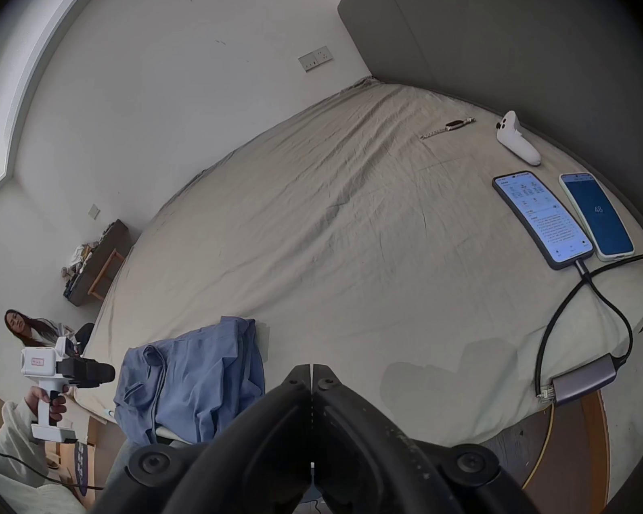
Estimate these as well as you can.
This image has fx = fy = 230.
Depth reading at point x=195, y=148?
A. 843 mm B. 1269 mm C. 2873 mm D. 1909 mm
B.
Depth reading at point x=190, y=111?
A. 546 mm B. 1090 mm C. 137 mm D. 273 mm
B.
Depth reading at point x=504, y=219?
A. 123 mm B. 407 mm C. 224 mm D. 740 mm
C.
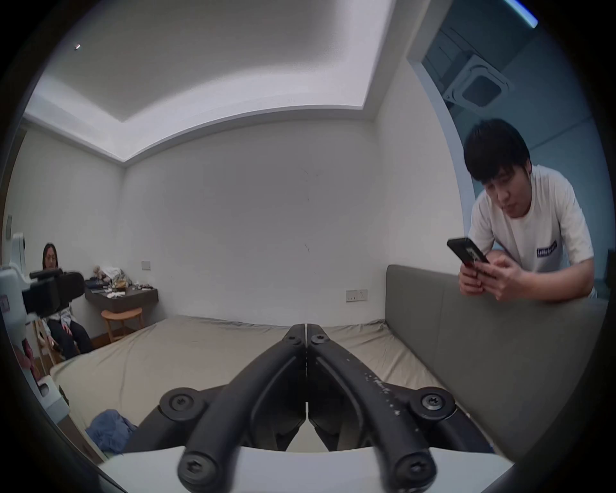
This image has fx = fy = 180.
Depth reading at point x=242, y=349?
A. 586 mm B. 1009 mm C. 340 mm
B.
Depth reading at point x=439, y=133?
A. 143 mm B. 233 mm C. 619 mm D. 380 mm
C.
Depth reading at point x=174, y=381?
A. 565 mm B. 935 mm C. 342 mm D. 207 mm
A.
